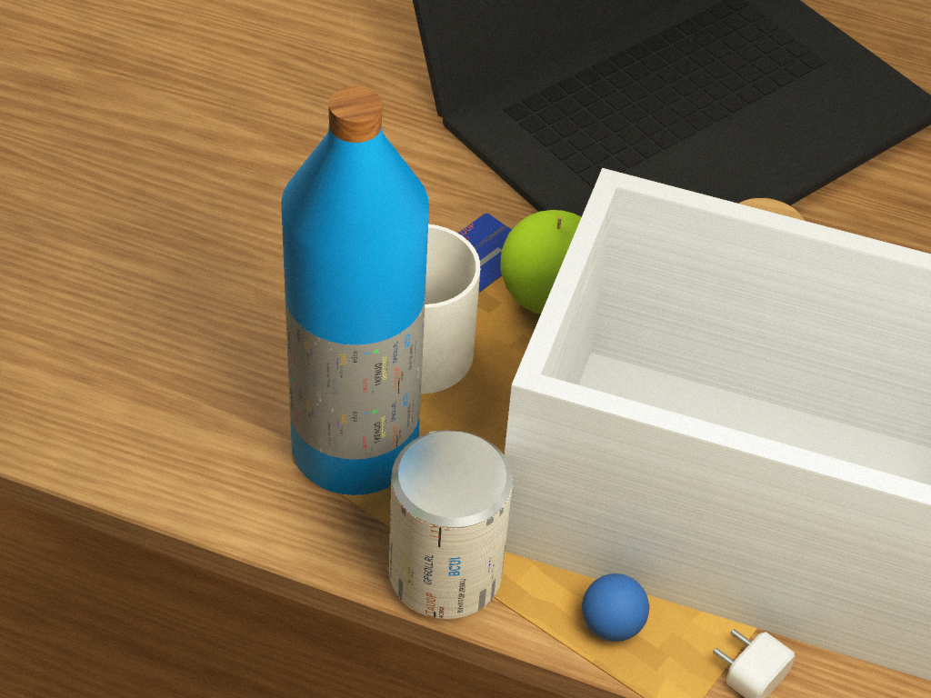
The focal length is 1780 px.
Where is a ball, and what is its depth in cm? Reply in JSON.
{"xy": [615, 607], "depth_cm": 110.9}
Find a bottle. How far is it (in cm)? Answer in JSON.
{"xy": [354, 300], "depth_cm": 105.7}
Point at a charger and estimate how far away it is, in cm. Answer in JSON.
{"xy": [757, 665], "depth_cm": 110.1}
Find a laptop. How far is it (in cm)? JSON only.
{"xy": [662, 94], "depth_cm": 147.0}
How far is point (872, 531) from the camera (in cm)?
104.3
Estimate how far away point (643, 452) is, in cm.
105.9
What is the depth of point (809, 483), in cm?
103.0
